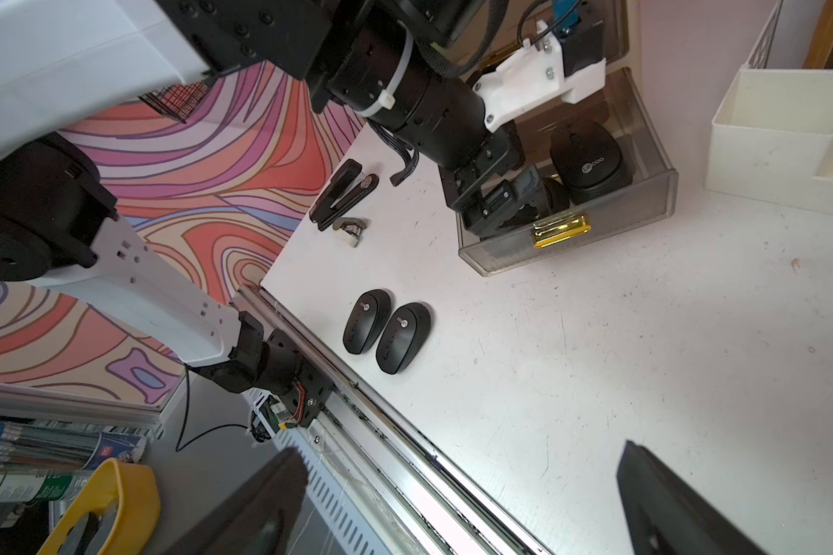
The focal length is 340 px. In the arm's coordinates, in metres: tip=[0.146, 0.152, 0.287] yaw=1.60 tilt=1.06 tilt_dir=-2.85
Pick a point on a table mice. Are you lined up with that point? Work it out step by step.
Table mice: at (403, 338)
Spot straight below the gripper: (596, 482)
Gap right in the picture ≈ -0.215 m
Gap up in the picture ≈ 0.155 m
Picture right, in the arm's axes = (cos(yaw), sin(yaw)) = (cos(1.60), sin(1.60)) = (-0.029, 1.000)
Picture up, in the arm's axes = (-sin(yaw), cos(yaw)) = (-1.000, -0.029)
Move = gap right × picture right + gap up × picture up = -0.215 × (-0.029, 1.000) + 0.155 × (-1.000, -0.029) = (-0.149, -0.219) m
Target = tip + move = (0.146, 0.152) + (-0.149, -0.219) = (-0.003, -0.067) m
Distance to move = √((-0.149)² + (-0.219)²) = 0.265 m
Lined up (within 0.02 m)? 0.265 ≥ 0.02, so no
